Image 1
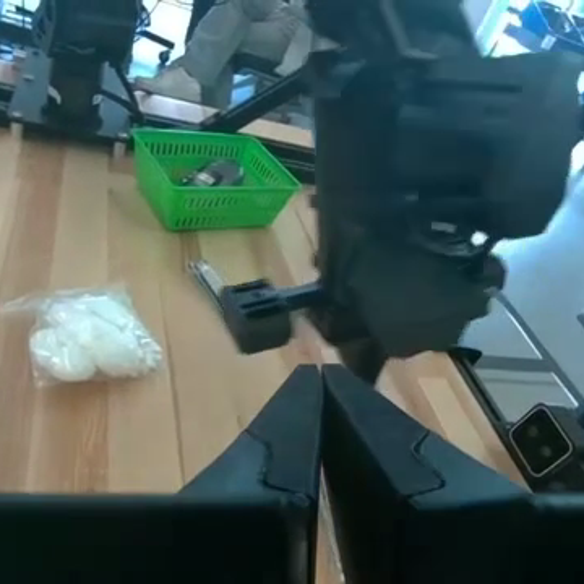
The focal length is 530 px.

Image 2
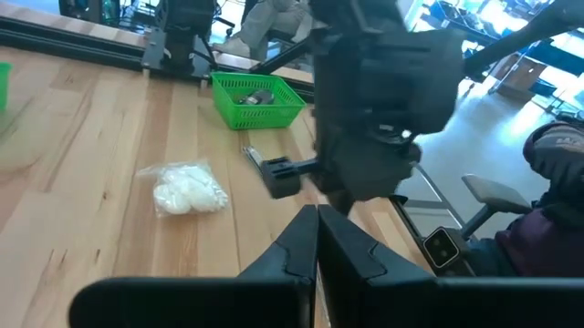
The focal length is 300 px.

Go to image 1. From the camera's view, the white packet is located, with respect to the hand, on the left.
